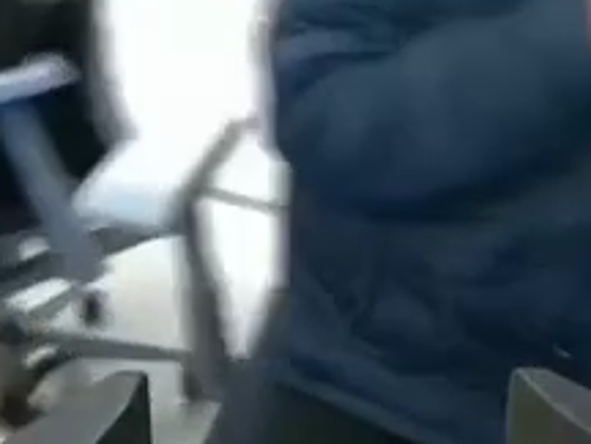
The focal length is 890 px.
larger camera distance the spot at pixel [584, 50] or the spot at pixel [368, 354]:
the spot at pixel [368, 354]
larger camera distance the spot at pixel [359, 431] or the spot at pixel [488, 83]:
the spot at pixel [359, 431]
larger camera distance the spot at pixel [132, 442] or the spot at pixel [365, 190]:
the spot at pixel [365, 190]
the spot at pixel [318, 50] depth estimate:
22.7 in
Euclidean distance the spot at pixel [359, 431] to the spot at pixel [318, 50]:
10.6 in
